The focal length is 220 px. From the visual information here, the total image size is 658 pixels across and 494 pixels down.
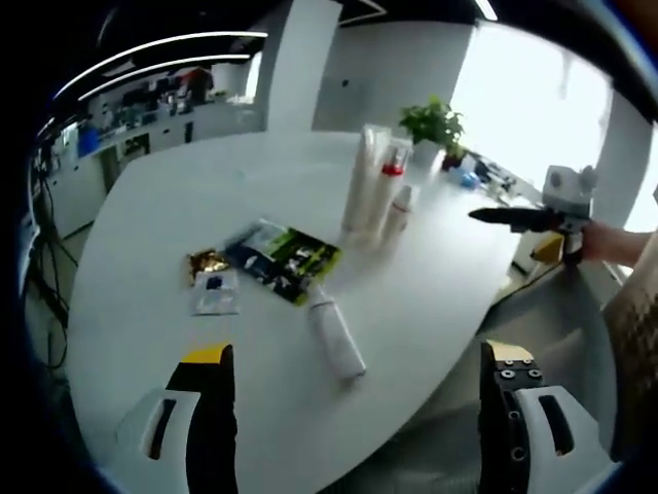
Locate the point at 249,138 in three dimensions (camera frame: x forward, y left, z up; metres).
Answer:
(0.800, 0.450, 0.512)

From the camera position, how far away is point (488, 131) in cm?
167.8

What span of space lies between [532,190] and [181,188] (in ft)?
8.065

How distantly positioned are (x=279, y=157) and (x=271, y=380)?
638 mm

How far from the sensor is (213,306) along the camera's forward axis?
21.0 centimetres

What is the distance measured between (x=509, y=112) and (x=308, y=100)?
2.418 meters

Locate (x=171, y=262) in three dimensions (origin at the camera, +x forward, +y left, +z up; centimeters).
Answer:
(23.5, 25.7, -1.4)

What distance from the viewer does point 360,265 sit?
0.318 m

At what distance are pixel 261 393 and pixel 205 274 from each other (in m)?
0.169

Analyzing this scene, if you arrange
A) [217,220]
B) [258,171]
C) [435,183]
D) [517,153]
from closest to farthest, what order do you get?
[217,220], [258,171], [435,183], [517,153]

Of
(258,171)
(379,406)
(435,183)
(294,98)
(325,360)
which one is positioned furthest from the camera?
(294,98)

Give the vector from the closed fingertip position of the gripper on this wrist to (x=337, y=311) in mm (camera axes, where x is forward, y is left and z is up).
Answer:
(95, 10, -9)

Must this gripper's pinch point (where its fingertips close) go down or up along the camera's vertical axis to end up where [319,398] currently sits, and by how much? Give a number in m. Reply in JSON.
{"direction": "down", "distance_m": 0.082}

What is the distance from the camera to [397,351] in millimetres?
220

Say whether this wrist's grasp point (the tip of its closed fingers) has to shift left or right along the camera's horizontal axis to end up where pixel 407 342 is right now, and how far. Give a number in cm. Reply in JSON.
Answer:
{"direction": "right", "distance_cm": 6.9}

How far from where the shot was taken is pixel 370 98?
95.42 inches

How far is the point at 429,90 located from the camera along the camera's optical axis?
191.5 centimetres

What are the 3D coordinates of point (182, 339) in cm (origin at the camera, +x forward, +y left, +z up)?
(16.8, 17.9, -9.1)

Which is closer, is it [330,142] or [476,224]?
[476,224]

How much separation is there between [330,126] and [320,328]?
11.474ft

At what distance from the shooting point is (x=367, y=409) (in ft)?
0.543

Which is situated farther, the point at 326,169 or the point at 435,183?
the point at 435,183

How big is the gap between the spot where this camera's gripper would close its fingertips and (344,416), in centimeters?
10.2

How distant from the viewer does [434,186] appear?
2.341 feet

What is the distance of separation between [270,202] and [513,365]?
433 mm

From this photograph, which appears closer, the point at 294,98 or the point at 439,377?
the point at 439,377

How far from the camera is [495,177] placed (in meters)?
1.027
